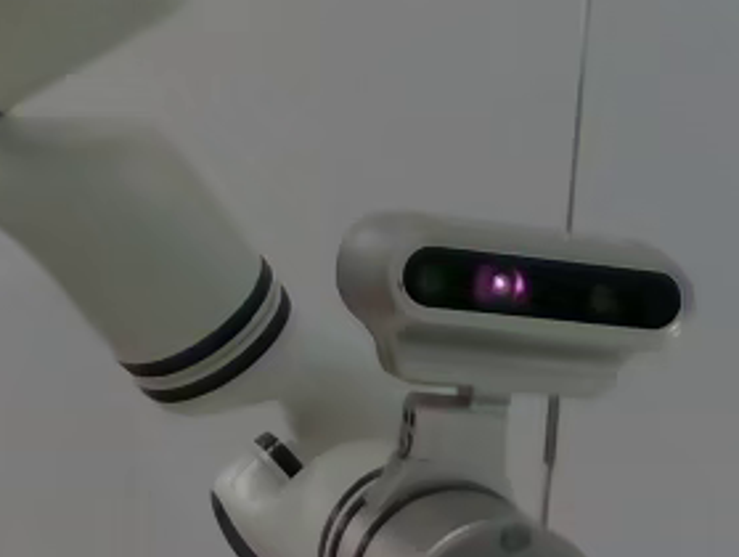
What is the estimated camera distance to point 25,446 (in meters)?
0.827

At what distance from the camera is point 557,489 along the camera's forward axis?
0.830 metres

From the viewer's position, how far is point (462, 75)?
811mm

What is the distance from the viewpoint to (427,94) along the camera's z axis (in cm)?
81.2

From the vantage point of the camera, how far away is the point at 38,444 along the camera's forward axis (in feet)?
2.714

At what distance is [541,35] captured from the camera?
2.657 feet

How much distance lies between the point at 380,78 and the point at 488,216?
87 mm

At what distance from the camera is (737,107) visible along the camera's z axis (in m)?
0.813

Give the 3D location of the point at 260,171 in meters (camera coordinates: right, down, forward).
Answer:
(-0.054, -0.053, 0.816)

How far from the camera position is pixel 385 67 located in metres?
0.812

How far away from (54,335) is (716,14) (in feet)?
1.215

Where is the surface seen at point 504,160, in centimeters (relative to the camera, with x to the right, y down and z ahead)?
(6.8, -6.0, 81.5)

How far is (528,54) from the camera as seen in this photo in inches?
31.92

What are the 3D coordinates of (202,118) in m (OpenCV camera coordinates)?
(-0.082, -0.079, 0.815)
